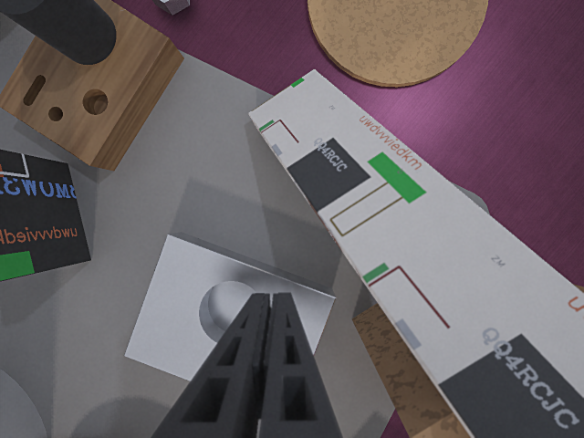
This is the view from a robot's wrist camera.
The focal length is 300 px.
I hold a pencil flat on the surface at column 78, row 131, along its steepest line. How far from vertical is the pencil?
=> 90°
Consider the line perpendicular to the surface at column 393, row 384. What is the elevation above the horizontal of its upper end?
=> 0°
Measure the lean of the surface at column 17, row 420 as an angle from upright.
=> 0°
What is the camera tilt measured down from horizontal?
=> 88°
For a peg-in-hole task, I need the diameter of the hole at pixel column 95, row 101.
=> 13 mm
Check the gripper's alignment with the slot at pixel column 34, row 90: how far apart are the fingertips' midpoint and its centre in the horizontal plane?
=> 156 mm
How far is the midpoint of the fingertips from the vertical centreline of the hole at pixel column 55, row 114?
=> 140 mm
